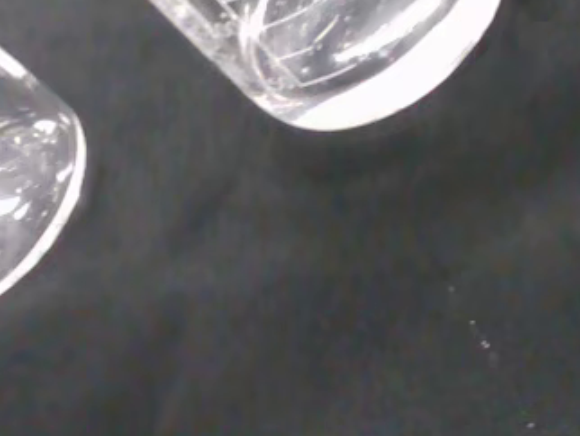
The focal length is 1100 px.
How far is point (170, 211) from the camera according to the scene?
9.25 inches

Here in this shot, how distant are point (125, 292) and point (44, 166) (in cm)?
4.2

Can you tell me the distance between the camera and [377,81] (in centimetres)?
20.5

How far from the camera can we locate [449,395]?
175 millimetres

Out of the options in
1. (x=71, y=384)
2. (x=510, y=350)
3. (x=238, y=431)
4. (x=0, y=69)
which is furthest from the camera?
(x=0, y=69)

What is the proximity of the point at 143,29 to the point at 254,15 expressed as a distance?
0.092 metres

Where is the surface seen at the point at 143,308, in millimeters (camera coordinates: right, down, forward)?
(-30, 18, 224)

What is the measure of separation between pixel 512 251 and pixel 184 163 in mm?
86

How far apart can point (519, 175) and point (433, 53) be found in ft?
0.099

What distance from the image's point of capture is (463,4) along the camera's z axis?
0.661ft

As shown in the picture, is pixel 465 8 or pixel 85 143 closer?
pixel 465 8

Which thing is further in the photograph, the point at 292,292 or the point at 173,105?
the point at 173,105

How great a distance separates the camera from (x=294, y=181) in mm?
219

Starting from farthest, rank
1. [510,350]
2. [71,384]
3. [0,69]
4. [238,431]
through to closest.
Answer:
[0,69], [71,384], [238,431], [510,350]

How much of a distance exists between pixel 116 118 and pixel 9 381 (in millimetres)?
67

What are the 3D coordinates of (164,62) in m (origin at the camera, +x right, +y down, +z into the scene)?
(-0.030, -0.038, 0.264)

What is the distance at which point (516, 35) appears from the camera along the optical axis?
20.6 centimetres

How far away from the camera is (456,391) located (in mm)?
174

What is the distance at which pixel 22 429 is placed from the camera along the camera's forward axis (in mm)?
225

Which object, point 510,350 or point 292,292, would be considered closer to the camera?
point 510,350

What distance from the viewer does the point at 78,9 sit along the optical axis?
298mm

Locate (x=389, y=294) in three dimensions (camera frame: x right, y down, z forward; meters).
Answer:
(0.017, 0.013, 0.191)

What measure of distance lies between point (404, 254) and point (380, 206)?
13mm
